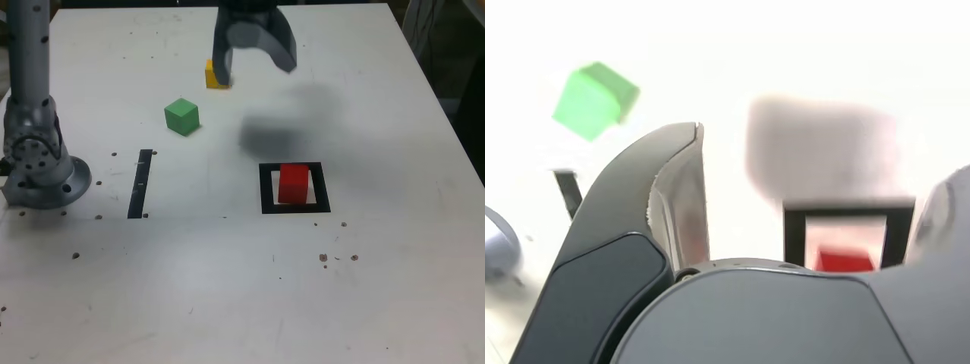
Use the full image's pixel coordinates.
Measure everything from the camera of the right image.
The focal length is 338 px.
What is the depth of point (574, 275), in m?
0.068
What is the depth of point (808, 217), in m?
0.273
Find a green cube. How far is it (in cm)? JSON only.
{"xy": [593, 100], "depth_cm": 21.1}
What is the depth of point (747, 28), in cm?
21.6
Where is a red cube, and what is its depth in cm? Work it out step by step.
Location: (844, 259)
Opposite edges: (818, 260), (872, 263)
Size in the image = sqrt((872 - 818)^2 + (263 - 260)^2) = 54 px
True size ≈ 4.5 cm
Distance = focal length * true size / size in the image = 338 * 4.5 / 54 = 28.2 cm
